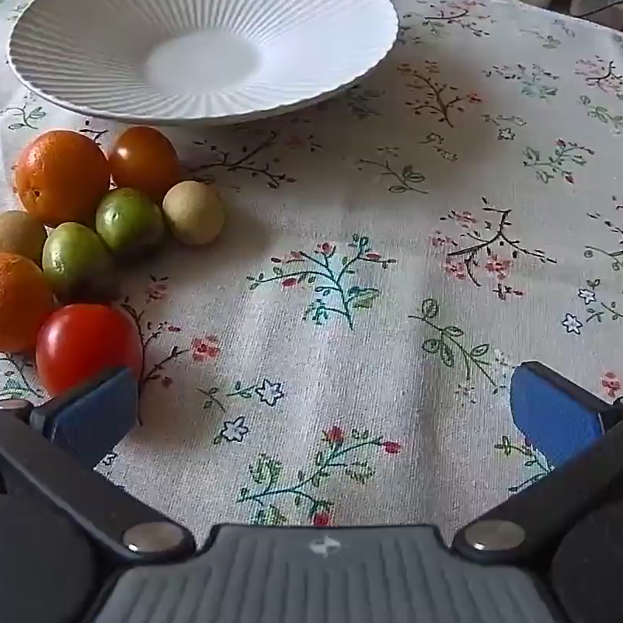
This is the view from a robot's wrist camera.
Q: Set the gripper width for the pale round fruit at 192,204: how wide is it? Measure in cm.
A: 2.3 cm or so.
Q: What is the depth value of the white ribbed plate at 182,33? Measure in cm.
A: 32.9 cm or so.
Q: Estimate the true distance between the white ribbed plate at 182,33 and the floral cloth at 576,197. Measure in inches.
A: Roughly 9.6 in in a straight line.
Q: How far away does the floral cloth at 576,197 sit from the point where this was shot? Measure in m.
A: 0.273 m from the camera.
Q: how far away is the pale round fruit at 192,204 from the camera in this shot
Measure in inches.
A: The depth is 8.7 in.
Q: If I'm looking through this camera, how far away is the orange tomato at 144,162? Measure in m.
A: 0.228 m or so.
